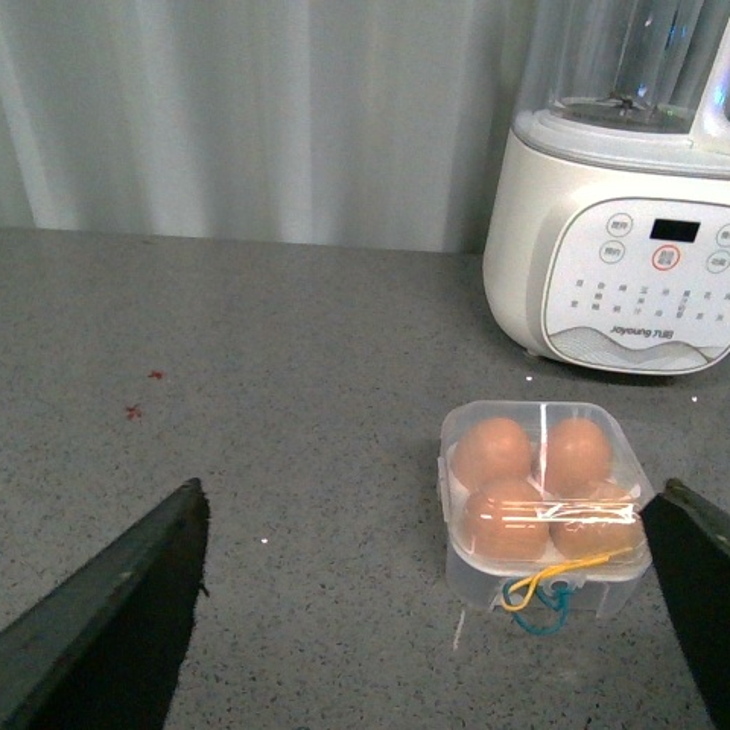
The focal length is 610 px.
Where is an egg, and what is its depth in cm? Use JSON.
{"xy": [491, 452], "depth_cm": 30.9}
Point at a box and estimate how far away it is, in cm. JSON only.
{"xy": [513, 528], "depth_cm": 27.0}
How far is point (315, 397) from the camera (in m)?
0.440
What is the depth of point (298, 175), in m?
0.667
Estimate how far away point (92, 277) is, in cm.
61.3
